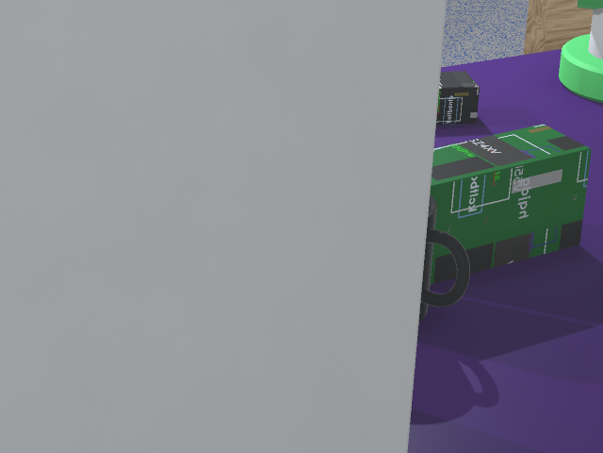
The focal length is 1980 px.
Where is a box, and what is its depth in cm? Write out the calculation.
Position in the image: (508, 197)
Endpoints: (500, 133), (528, 257)
Apparent span = √((528 - 500)² + (257 - 133)²) = 127 px
True span ≈ 10.4 cm
Depth = focal length · true span / apparent span = 1980 · 10.4 / 127 = 162.1 cm
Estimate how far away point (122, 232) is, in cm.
103.2
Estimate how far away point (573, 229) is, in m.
1.641
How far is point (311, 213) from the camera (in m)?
1.085
